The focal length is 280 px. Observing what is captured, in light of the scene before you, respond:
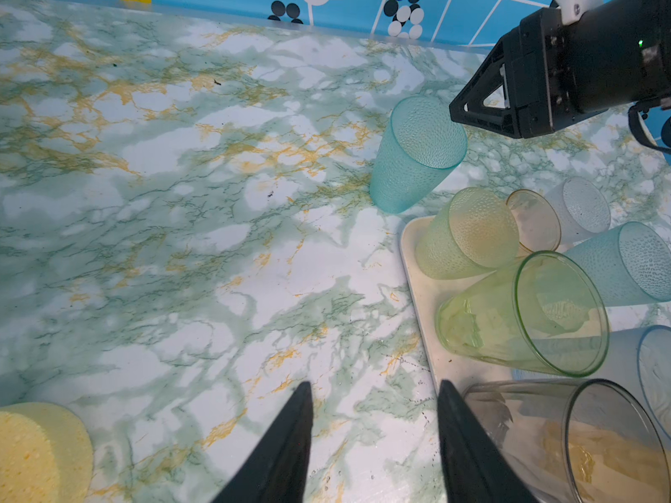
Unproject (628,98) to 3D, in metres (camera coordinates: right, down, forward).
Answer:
(0.172, -0.083, 0.137)

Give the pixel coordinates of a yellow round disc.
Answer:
(11, 453)

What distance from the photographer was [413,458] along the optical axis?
27.4 centimetres

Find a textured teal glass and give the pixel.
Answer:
(415,156)

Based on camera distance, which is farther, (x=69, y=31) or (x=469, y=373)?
(x=69, y=31)

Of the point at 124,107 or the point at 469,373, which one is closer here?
the point at 469,373

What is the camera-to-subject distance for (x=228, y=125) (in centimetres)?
34.8

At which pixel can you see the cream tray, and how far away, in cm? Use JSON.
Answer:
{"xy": [411, 243], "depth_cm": 33.4}

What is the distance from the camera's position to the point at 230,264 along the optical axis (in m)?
0.303

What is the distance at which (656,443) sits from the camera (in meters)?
0.165

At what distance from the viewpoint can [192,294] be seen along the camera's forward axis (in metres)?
0.291

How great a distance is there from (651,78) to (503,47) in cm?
9.1

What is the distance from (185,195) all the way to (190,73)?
0.156 meters

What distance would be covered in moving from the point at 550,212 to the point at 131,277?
0.430 meters

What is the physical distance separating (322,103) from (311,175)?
0.107 meters

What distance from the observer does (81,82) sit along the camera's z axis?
33.5cm

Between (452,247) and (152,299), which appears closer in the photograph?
(452,247)

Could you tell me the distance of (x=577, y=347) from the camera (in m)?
0.192

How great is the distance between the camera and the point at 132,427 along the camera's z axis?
0.257 meters

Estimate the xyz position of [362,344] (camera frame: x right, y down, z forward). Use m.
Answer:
(0.031, 0.089, 0.298)
